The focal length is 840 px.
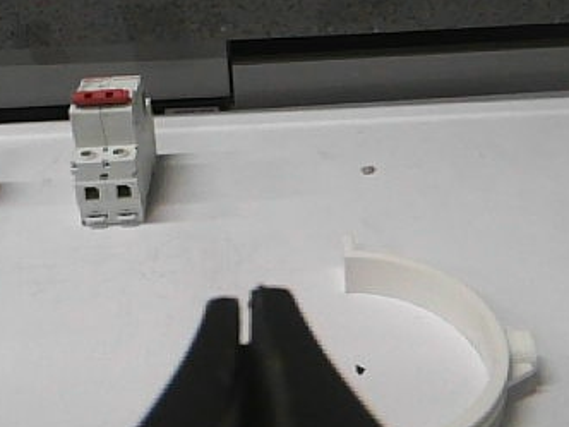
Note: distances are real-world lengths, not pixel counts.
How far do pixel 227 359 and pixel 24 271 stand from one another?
0.37 meters

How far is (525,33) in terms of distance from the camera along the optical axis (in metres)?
0.57

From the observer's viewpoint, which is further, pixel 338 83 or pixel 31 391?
pixel 338 83

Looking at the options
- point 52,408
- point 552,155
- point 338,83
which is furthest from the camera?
point 338,83

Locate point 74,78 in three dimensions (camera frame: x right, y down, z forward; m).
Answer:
(-0.142, -0.091, 0.558)

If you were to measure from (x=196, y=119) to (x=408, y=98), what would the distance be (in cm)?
14.9

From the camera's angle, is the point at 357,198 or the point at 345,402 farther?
the point at 357,198

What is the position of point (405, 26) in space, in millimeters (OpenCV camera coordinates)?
(79, -122, 545)

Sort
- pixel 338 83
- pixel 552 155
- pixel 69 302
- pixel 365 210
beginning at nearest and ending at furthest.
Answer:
pixel 69 302, pixel 365 210, pixel 552 155, pixel 338 83

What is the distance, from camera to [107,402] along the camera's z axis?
36.2cm

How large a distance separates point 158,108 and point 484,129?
219mm

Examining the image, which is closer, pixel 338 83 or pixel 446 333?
pixel 446 333

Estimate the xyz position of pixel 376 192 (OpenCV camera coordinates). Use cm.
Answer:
(5.3, -1.2, 49.0)

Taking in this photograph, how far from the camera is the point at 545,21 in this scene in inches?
21.54

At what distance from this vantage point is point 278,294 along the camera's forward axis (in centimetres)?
11.2

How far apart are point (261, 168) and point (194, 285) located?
115 mm

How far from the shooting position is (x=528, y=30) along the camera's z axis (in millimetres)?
574

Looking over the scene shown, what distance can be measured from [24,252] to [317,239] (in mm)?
158

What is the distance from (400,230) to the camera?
1.506 ft

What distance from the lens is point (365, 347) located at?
0.39 m

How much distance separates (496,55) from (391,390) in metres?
0.29

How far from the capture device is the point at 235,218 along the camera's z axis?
0.47 m

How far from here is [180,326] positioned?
40.0 cm
